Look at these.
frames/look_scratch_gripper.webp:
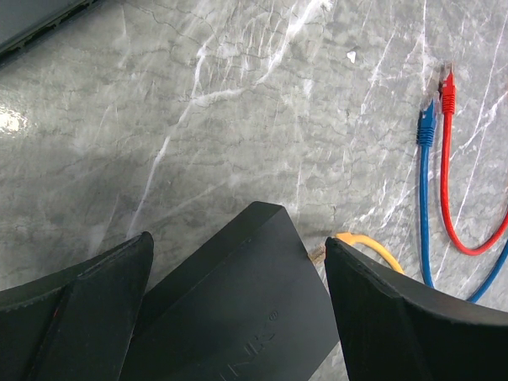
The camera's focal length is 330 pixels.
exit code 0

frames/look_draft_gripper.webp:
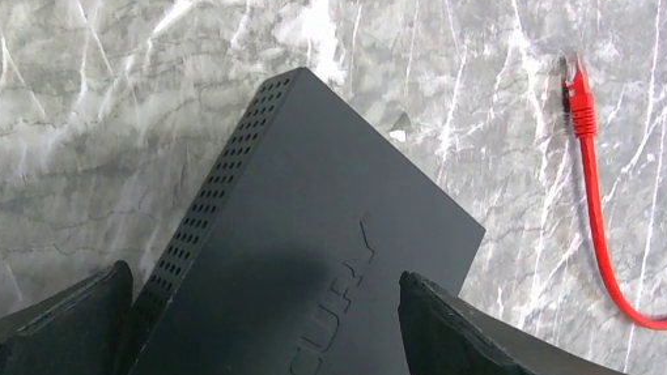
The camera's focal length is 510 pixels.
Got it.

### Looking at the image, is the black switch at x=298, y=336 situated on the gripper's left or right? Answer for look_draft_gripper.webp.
Right.

